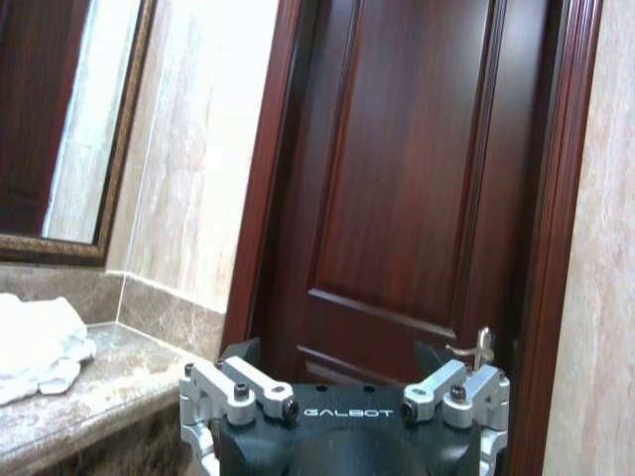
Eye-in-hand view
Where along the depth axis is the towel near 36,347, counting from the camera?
57.0 cm
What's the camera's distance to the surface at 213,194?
97.1 cm
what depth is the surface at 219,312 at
90.8 cm
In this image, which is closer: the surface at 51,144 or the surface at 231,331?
the surface at 231,331
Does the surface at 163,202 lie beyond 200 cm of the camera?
no
